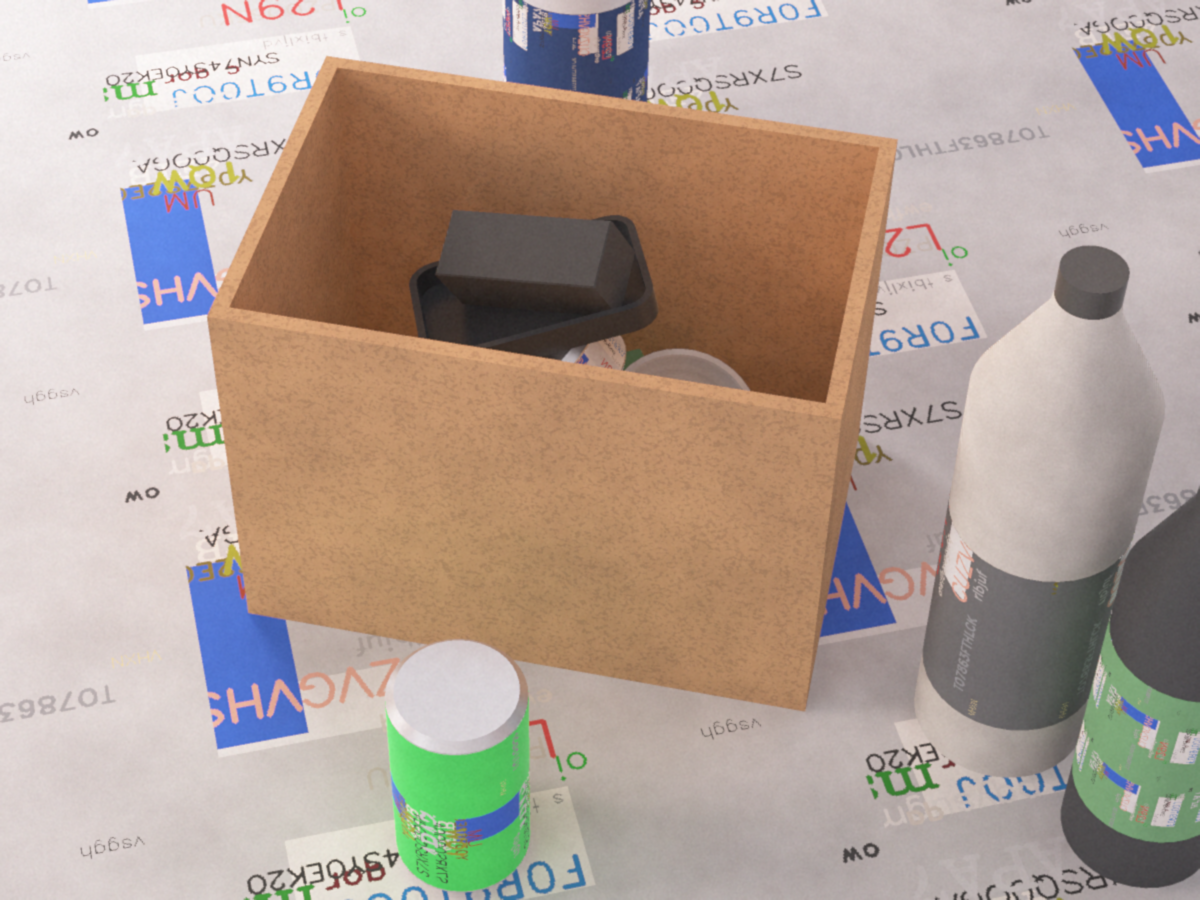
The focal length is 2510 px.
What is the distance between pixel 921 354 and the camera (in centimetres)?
147.5

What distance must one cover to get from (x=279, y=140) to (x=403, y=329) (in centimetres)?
22.9

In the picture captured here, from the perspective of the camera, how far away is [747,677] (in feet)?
4.220

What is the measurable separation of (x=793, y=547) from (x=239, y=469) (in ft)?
0.915

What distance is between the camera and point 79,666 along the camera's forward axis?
4.298 ft

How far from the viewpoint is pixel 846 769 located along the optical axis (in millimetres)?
1272

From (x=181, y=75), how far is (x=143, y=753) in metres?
0.544

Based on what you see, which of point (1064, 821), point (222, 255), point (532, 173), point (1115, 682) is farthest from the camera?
point (222, 255)

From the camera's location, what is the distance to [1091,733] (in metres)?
1.184

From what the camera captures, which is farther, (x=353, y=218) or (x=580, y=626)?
(x=353, y=218)

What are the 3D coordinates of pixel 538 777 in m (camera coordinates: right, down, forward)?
(-0.031, 0.165, 1.266)

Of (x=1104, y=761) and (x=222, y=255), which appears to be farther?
(x=222, y=255)

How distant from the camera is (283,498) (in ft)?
4.133

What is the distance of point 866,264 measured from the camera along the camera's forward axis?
1.205m

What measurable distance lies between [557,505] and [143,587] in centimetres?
26.2

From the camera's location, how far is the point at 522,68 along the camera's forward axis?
4.872ft

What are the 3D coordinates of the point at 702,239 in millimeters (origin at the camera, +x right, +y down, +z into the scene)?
(55, -112, 1335)

